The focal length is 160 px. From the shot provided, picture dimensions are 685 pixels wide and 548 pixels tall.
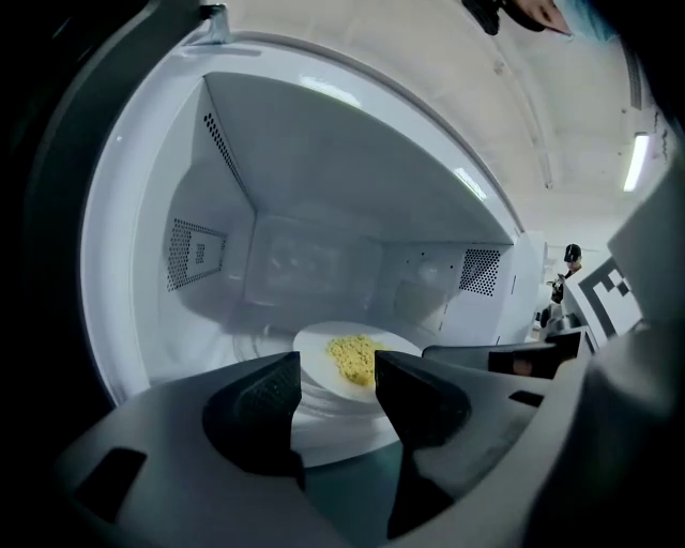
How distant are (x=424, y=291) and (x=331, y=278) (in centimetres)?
18.9

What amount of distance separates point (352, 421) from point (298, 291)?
0.854ft

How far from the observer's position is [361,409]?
10.5 centimetres

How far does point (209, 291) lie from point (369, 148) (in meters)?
0.216

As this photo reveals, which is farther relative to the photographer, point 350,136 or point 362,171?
point 362,171

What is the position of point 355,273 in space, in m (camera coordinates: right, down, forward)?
(0.033, 0.000, 0.365)

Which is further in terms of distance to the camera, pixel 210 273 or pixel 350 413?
pixel 210 273

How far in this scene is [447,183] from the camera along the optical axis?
8.5cm

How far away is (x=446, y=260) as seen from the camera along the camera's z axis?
21.8 centimetres

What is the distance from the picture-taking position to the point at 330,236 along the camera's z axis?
328 mm

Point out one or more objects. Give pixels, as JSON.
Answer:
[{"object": "white plate", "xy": [322, 354]}]

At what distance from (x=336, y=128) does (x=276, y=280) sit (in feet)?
0.945

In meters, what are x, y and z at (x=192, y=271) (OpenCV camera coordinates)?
(-0.140, -0.002, 0.120)

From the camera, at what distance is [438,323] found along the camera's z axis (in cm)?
21.4

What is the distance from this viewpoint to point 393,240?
31.6 cm

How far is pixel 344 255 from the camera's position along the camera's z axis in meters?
0.348

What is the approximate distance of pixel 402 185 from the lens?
108mm
